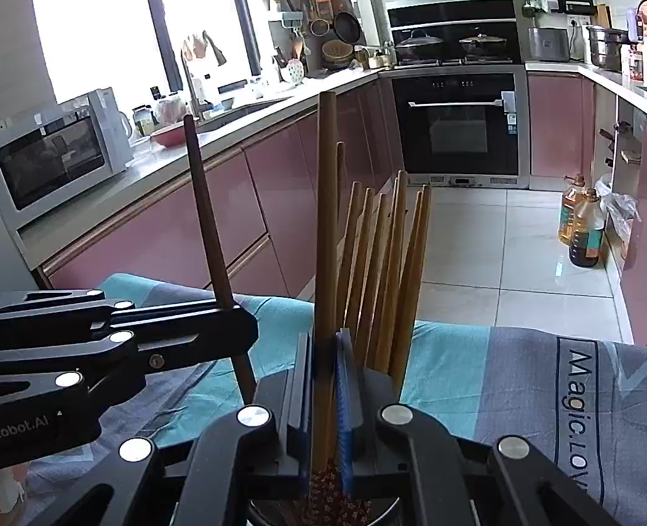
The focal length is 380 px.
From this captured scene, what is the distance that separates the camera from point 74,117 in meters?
0.747

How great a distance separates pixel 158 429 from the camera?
299 mm

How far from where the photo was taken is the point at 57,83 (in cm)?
106.8

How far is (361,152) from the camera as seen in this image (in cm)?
199.7

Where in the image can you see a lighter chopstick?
(327,207)

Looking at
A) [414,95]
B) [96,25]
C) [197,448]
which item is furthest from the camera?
[414,95]

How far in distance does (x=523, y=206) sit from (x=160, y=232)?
74.65 inches

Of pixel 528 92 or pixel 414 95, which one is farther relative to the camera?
pixel 414 95

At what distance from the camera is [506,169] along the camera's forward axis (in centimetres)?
207.9

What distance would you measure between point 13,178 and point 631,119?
1984mm

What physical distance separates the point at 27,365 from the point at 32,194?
918 millimetres

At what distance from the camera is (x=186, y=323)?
12.1 cm

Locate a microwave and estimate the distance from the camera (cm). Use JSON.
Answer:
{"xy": [63, 152], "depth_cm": 75.3}

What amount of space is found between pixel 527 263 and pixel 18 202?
186.1cm

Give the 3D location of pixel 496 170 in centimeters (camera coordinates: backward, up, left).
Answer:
(-211.2, 56.6, -106.5)

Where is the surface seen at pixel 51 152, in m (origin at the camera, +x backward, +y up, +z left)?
(-0.731, 0.267, 0.673)

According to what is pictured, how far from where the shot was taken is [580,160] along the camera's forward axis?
180.4 centimetres

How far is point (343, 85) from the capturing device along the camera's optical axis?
1710mm

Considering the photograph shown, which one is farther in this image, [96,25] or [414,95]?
[414,95]
